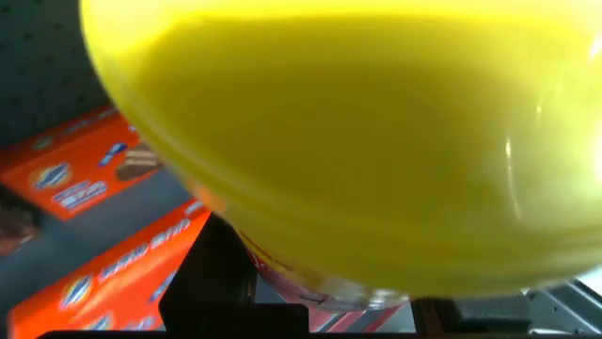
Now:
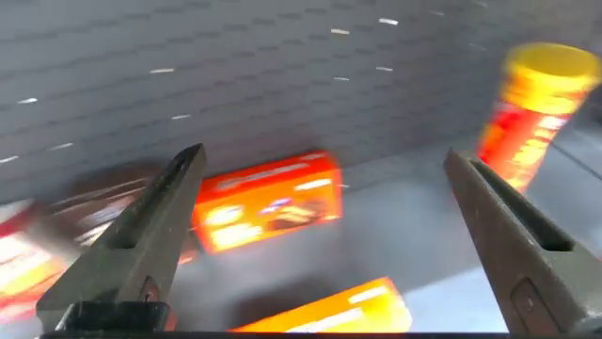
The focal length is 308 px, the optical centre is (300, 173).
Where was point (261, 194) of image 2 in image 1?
[88, 144]
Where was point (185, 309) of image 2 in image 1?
[37, 286]
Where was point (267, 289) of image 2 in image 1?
[128, 238]
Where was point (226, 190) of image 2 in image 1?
[41, 150]
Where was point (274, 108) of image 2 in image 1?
[67, 45]
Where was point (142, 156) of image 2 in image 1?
out of view
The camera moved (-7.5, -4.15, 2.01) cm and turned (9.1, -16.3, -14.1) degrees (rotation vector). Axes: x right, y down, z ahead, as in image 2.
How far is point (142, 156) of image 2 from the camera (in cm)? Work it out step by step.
Match in image 1: out of view, so can't triangulate
Depth by eye ≈ 33.5 cm
